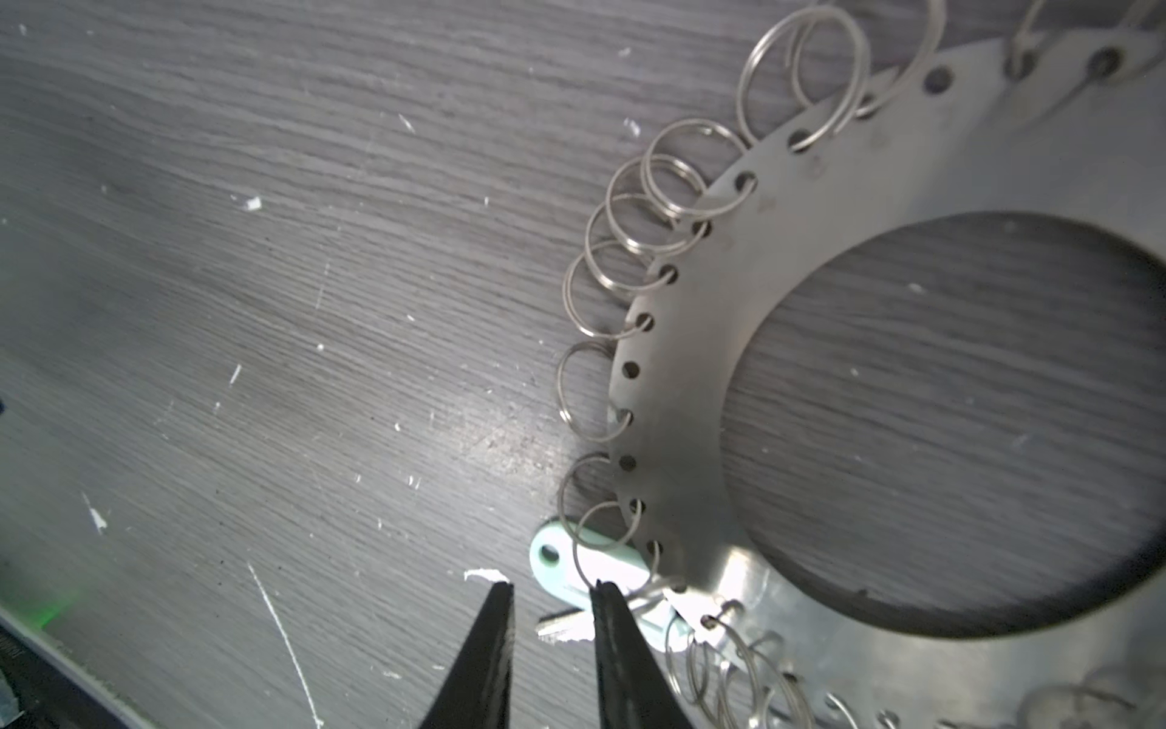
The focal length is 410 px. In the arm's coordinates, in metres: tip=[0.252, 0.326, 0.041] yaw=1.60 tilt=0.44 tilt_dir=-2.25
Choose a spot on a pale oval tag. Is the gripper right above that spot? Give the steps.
Pale oval tag: at (568, 562)
Where the gripper would land: (581, 541)
Offset right in the image ≈ -0.004 m
Offset up in the image ≈ -0.008 m
Image right, in the arm's axes = (cos(yaw), sin(yaw)) = (cos(1.60), sin(1.60)) = (-0.029, 1.000)
Image up, in the arm's axes = (-sin(yaw), cos(yaw)) = (-1.000, -0.029)
Move = offset right × image right + offset up × image up = -0.004 × (-0.029, 1.000) + (-0.008) × (-1.000, -0.029) = (0.008, -0.004) m
New position = tip + move = (0.252, 0.326) + (0.008, -0.004) = (0.260, 0.322) m
Length of the move = √(0.008² + (-0.004)²) = 0.009 m
Lined up (within 0.02 m)? 0.009 < 0.02, so yes
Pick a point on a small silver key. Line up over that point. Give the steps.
Small silver key: at (559, 626)
Where the gripper would land: (581, 541)
Offset right in the image ≈ -0.007 m
Offset up in the image ≈ -0.031 m
Image right, in the arm's axes = (cos(yaw), sin(yaw)) = (cos(1.60), sin(1.60)) = (-0.029, 1.000)
Image up, in the arm's axes = (-sin(yaw), cos(yaw)) = (-1.000, -0.029)
Move = offset right × image right + offset up × image up = -0.007 × (-0.029, 1.000) + (-0.031) × (-1.000, -0.029) = (0.031, -0.006) m
New position = tip + move = (0.252, 0.326) + (0.031, -0.006) = (0.283, 0.320) m
Length of the move = √(0.031² + (-0.006)²) = 0.032 m
Lined up already (within 0.02 m)? 0.032 ≥ 0.02, so no
